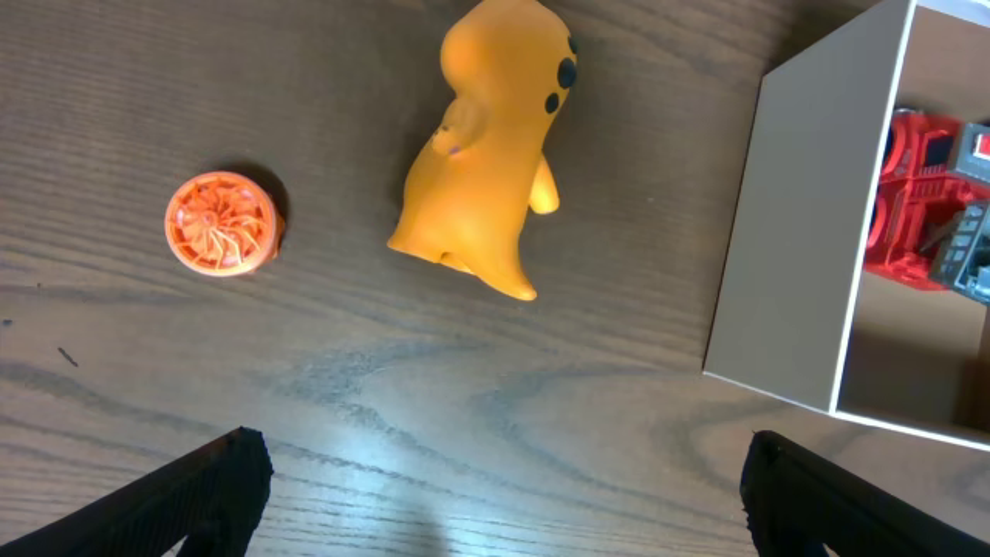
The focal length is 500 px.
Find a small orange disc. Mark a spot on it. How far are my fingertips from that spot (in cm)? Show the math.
Where the fingertips would meet: at (495, 457), depth ≈ 9.5 cm
Small orange disc: at (221, 215), depth ≈ 24.5 cm
Ahead = object depth − fingertip depth = 24.5 − 9.5 = 15.0 cm
Right of the fingertips ≈ -13.6 cm
Down from the fingertips ≈ -6.5 cm
Distance = √(ahead² + right² + down²) = √(15.0² + (-13.6)² + (-6.5)²) = 21.3 cm
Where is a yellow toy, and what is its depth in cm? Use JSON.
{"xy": [480, 178], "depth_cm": 21.9}
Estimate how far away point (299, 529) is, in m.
0.274
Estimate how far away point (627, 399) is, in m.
0.296
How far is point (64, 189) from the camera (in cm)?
25.9
